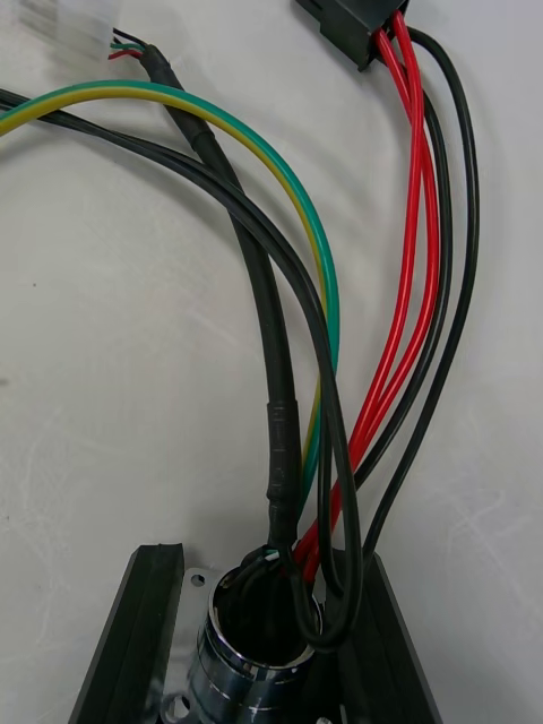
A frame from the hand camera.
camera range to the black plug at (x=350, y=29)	4 in
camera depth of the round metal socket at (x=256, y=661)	3 in
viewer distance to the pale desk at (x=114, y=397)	4 in
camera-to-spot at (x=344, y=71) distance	4 in
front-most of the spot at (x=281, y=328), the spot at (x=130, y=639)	the spot at (x=130, y=639)
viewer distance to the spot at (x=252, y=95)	4 in
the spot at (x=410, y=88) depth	4 in
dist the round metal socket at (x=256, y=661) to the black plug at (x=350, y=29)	5 in
